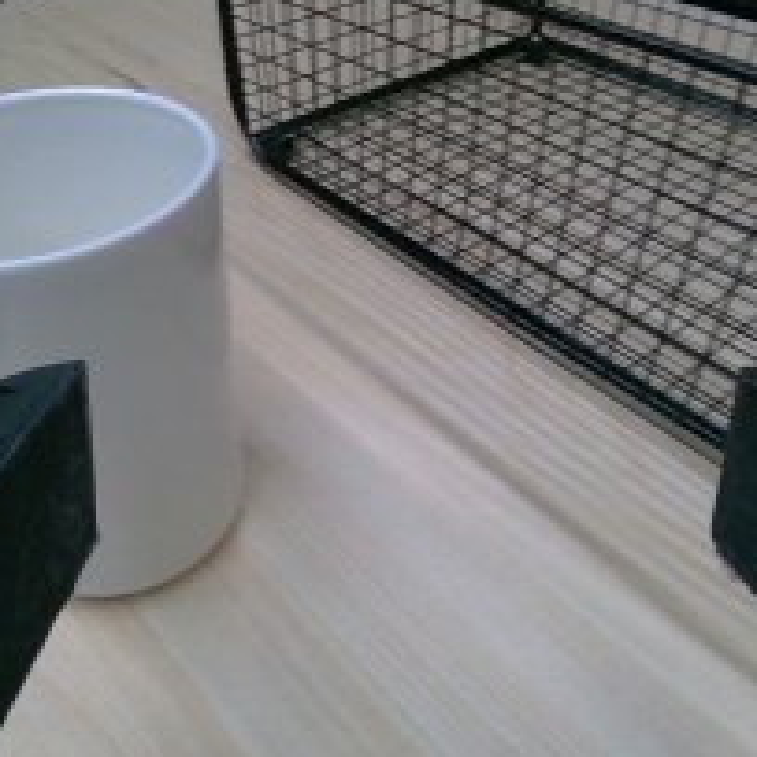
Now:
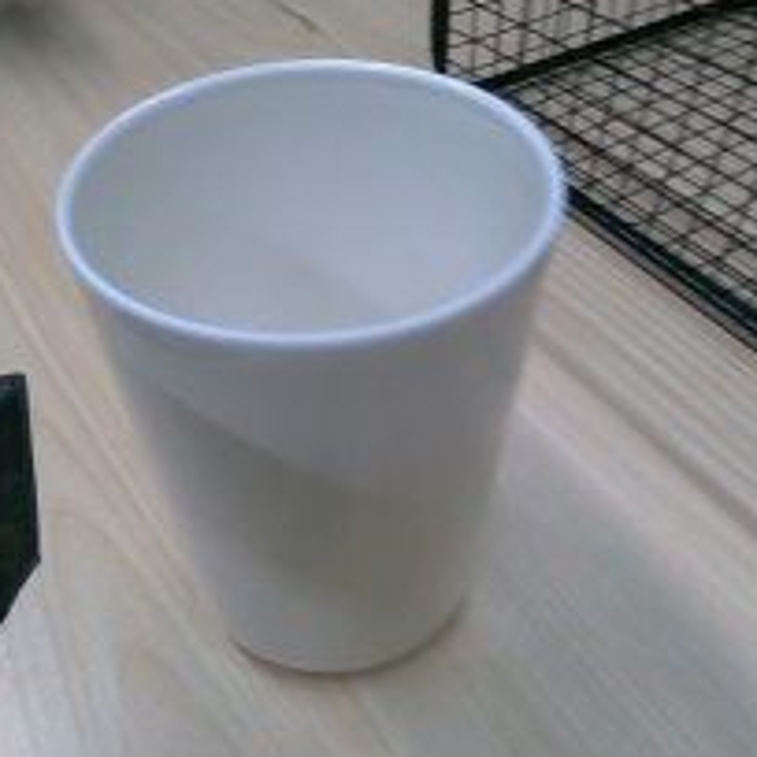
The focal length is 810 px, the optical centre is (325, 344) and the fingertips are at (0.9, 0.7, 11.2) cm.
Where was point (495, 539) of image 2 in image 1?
[266, 484]
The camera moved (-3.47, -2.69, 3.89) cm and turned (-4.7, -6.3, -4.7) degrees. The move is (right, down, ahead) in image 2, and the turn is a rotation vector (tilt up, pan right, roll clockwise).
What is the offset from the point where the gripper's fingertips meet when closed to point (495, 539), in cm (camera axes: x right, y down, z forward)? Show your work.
In image 1: (266, 484)
Lens distortion: small
Corrected for the turn = (266, 484) rotated by (4.7, 6.3, 4.7) degrees = (347, 415)
Parallax in x = 347 - 495 = -148 px
Pixels from centre = 347 - 325 = 22 px
Depth = (focal length · move right - pixels from centre · move ahead) / parallax = (810 · (-3.47) - 22 · 3.89) / (-148) = (-2810.7 - 85.58) / (-148) = -2896.28 / (-148) = 19.6 cm
Right of the camera = (x - centre x) · depth / focal length = (495 - 325) · 19.6 / 810 = 4.1 cm
Down from the camera = (y - centre y) · depth / focal length = (539 - 344) · 19.6 / 810 = 4.7 cm
Offset = (right, down, depth) - fingertips = (4.1, 4.7, 19.6) - (0.9, 0.7, 11.2) = (3.2, 4.0, 8.4) cm
Is that point where the fingertips would close? no
